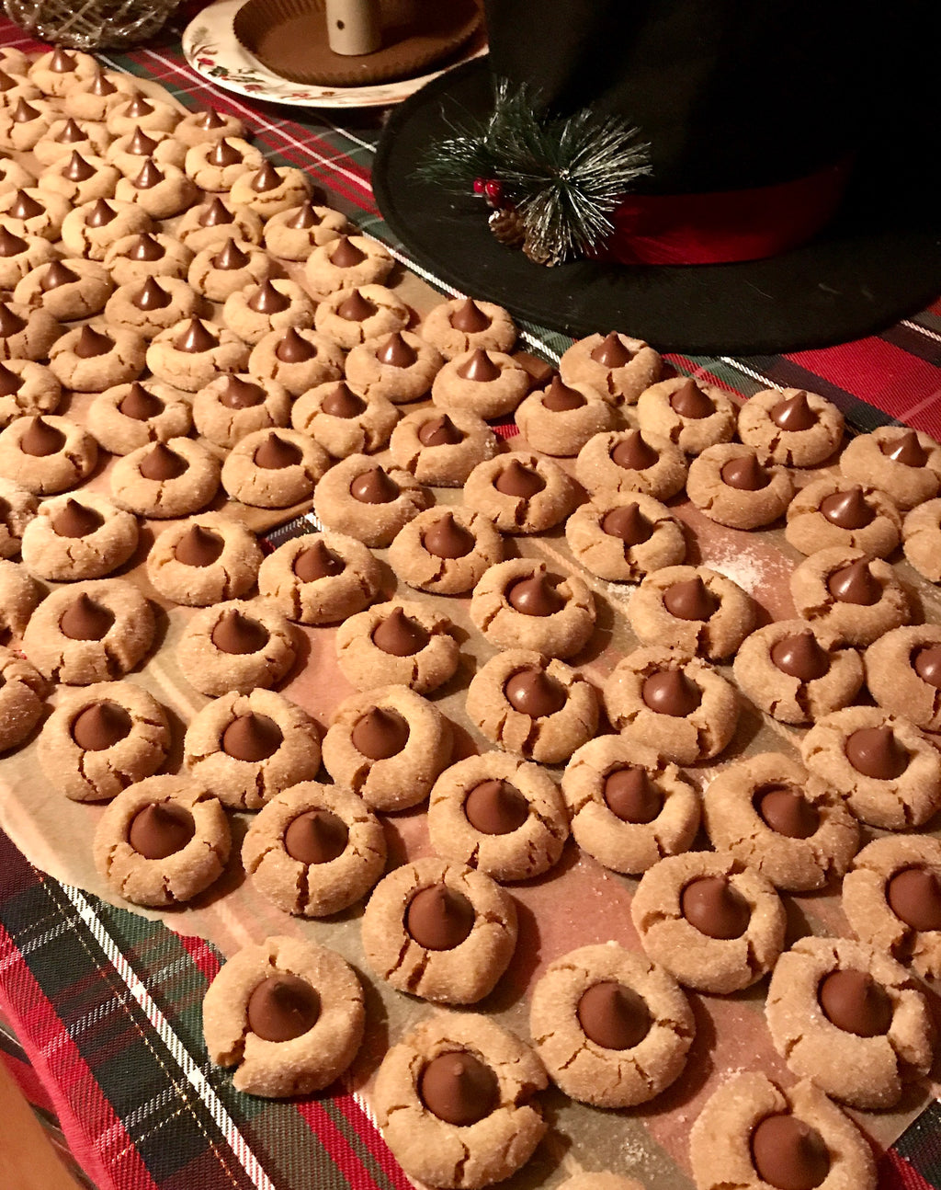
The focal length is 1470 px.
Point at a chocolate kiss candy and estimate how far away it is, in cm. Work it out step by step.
Position in the image: (459, 1088)
Opposite edges: (421, 1072), (496, 1104)
Apparent span = sqrt((496 - 421)^2 + (1104 - 1072)^2) = 82 px
Real span ≈ 2.3 cm
Distance = focal length * real span / apparent span = 1470 * 2.3 / 82 = 41.2 cm
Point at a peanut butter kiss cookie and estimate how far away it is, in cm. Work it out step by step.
Position in the image: (849, 1020)
Opposite edges: (784, 954), (908, 1081)
Apparent span = sqrt((908 - 784)^2 + (1081 - 954)^2) = 177 px
Real span ≈ 5.2 cm
Distance = focal length * real span / apparent span = 1470 * 5.2 / 177 = 43.2 cm
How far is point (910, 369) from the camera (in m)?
0.636
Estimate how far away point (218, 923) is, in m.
0.458
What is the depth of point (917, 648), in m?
0.518
